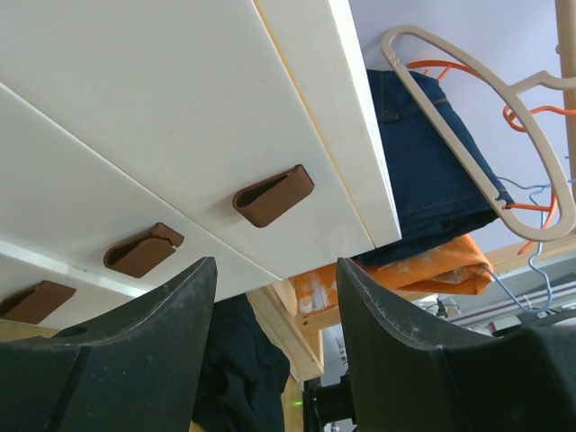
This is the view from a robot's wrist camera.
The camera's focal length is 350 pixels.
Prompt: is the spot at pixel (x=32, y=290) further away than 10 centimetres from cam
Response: yes

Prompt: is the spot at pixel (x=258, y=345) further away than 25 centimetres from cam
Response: yes

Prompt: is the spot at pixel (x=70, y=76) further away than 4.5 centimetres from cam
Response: yes

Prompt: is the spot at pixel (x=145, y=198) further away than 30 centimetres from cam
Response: no

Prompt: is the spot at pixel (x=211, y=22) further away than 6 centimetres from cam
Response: yes

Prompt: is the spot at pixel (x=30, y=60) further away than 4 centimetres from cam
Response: yes

